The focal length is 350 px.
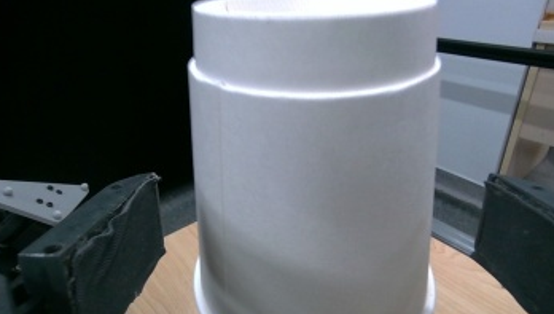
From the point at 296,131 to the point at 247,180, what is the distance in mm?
17

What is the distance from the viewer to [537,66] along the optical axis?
962 mm

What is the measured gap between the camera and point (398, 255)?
0.088 m

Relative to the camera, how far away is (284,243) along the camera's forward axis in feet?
0.264

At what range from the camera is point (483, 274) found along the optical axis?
1.386 feet

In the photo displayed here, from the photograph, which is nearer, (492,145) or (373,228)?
(373,228)

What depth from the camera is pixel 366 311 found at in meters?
0.088

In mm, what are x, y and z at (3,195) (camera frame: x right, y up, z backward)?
(-191, -27, -247)

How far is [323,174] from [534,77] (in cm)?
153.5

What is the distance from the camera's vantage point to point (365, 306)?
0.288 ft

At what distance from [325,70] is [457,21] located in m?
1.663

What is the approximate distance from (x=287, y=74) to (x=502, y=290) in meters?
0.461

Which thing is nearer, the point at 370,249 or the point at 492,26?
the point at 370,249

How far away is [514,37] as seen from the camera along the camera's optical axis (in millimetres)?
1295

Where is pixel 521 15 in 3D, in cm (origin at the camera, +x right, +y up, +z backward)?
(91.1, 52.8, -126.0)

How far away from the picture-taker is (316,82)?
2.71 inches

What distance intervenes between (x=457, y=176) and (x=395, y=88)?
69.97 inches

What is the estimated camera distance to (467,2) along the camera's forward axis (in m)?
1.389

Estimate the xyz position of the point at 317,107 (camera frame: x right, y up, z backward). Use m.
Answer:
(0.008, 0.010, -0.069)

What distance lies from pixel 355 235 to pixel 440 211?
5.494 feet
